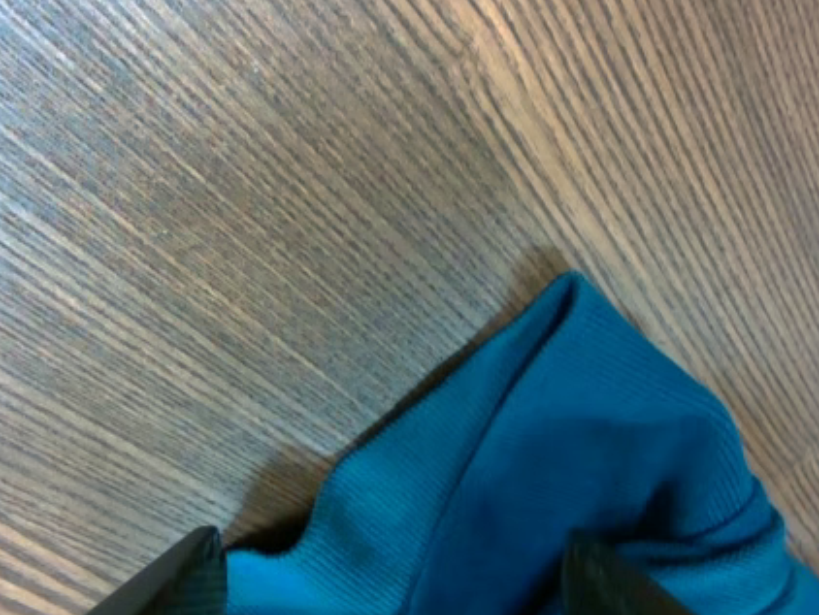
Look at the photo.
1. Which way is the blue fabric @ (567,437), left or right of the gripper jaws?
right
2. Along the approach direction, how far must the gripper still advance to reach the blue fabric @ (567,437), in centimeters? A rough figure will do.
5
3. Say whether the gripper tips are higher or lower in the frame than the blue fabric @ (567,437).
lower
